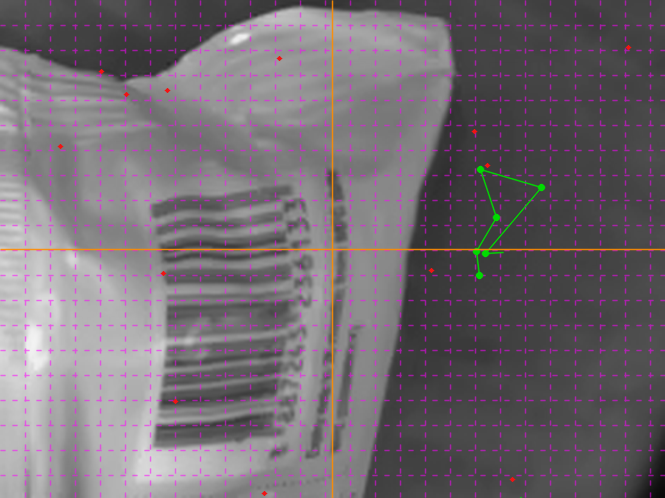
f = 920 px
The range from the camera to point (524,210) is 112 millimetres.
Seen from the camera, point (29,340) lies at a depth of 76 millimetres.
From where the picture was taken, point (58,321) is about 76 millimetres away.
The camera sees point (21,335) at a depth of 76 millimetres.
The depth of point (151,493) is 79 millimetres.
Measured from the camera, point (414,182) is 92 millimetres away.
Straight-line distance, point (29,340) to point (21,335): 1 millimetre.
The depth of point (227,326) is 78 millimetres.
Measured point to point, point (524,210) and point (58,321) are 59 millimetres apart.
